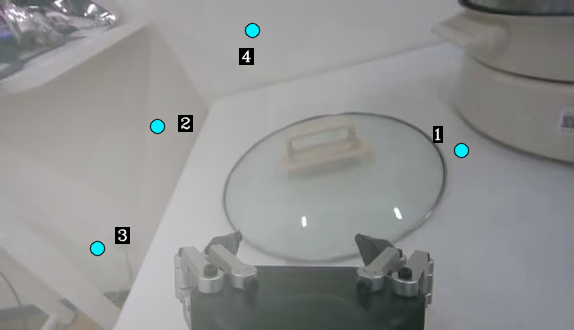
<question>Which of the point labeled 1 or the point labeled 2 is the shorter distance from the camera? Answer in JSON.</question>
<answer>{"estimate": "point labeled 1"}</answer>
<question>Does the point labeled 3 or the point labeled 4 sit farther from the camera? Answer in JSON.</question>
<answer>{"estimate": "point labeled 3"}</answer>
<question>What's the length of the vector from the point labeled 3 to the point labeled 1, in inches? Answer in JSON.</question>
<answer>{"estimate_in": 45.5}</answer>
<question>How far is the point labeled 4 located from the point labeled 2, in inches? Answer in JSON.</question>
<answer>{"estimate_in": 13.5}</answer>
